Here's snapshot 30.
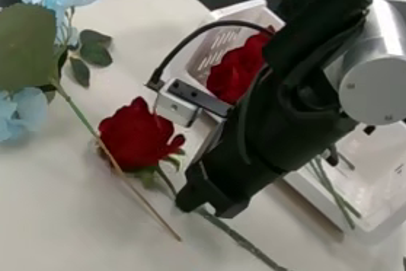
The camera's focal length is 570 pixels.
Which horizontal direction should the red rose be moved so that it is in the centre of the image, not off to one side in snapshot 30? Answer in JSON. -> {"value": "right"}
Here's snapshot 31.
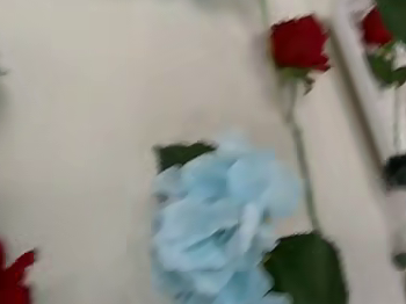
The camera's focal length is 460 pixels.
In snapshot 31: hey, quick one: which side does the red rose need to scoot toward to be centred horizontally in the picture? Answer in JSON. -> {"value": "left"}
